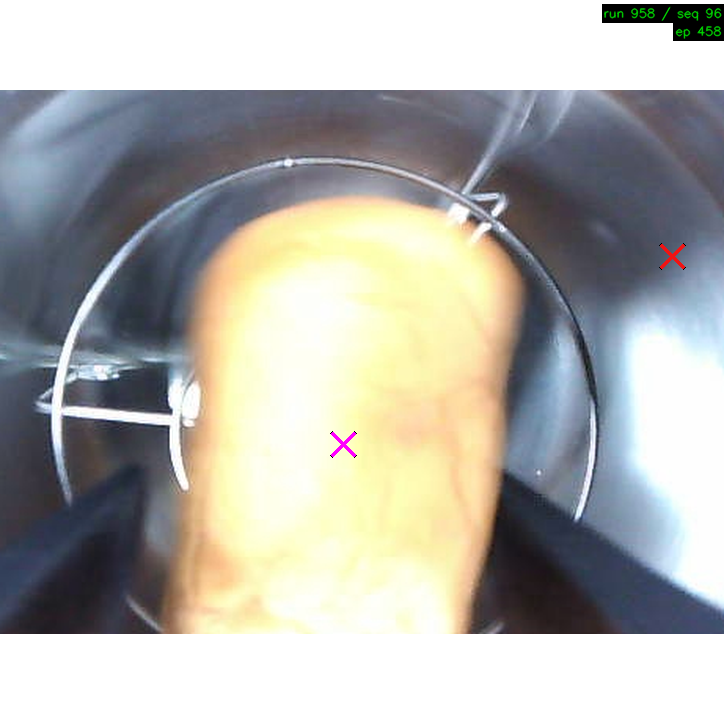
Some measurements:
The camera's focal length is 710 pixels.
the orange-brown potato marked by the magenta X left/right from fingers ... Right: 3 mm.
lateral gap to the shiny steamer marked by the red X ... Right: 65 mm.
